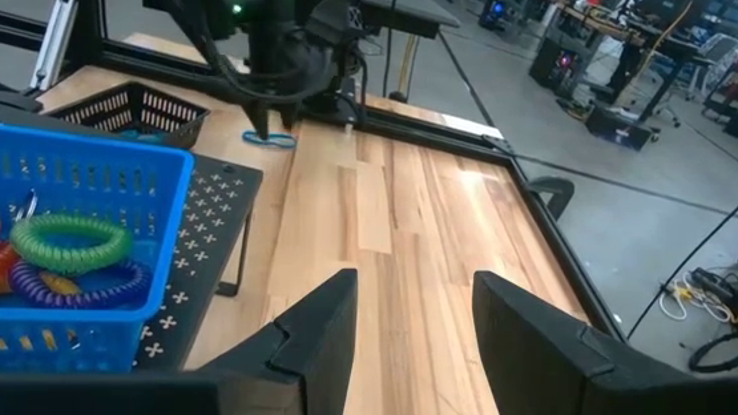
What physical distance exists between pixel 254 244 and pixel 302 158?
20.2 cm

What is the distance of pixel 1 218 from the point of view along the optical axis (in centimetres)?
21.6

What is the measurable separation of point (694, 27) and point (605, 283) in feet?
9.614

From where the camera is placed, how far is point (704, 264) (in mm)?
2616

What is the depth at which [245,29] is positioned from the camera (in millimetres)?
492

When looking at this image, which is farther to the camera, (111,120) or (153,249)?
(111,120)

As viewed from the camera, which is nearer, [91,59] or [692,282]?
[91,59]

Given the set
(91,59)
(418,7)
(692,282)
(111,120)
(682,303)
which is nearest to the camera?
(111,120)

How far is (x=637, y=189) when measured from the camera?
330.8 centimetres

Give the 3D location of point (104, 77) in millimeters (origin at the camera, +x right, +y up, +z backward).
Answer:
(-402, 197, -666)

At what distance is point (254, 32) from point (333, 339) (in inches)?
19.28

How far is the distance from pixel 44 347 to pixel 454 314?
38.3 centimetres

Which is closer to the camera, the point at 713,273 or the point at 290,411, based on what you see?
the point at 290,411

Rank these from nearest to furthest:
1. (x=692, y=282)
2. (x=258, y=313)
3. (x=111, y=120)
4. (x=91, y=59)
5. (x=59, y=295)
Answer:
(x=59, y=295), (x=258, y=313), (x=111, y=120), (x=91, y=59), (x=692, y=282)

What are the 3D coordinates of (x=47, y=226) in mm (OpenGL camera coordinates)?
(-154, -9, -210)

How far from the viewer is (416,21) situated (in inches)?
43.42

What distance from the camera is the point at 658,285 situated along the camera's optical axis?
227.5 centimetres

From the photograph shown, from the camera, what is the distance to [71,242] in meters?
0.215

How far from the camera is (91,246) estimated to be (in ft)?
0.718

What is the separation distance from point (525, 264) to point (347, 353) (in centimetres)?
54.0

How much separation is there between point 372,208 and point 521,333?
0.511 metres

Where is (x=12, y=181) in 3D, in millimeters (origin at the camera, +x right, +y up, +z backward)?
(-175, 13, -216)

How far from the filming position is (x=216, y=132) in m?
0.628
